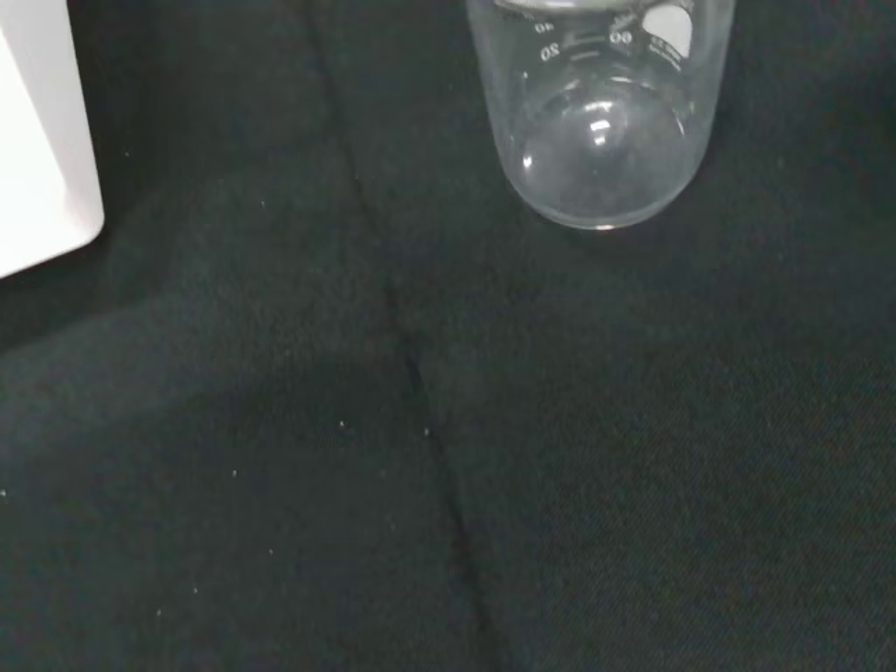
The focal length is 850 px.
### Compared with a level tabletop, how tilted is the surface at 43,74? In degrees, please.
82

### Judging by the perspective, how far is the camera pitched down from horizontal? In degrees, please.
65

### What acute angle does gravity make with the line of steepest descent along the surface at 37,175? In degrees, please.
62

